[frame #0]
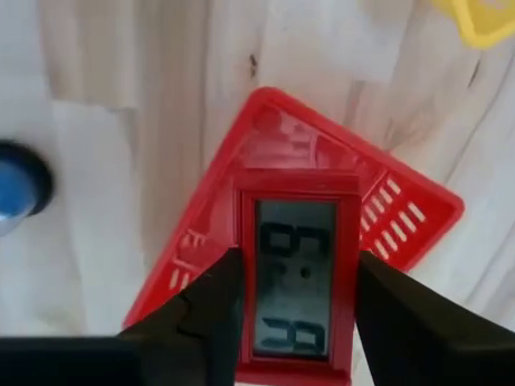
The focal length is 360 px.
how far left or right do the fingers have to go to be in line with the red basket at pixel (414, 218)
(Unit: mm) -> right 65
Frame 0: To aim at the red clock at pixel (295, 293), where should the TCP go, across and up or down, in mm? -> left 2; down 2
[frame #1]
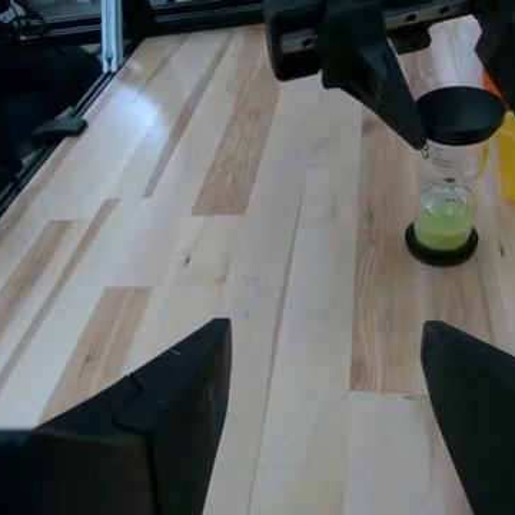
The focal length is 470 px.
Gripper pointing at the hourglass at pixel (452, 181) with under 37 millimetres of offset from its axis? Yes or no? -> No.
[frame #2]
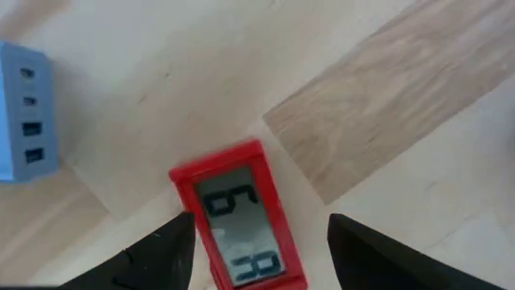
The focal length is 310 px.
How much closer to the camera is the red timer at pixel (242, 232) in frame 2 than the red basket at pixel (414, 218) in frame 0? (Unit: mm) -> 65
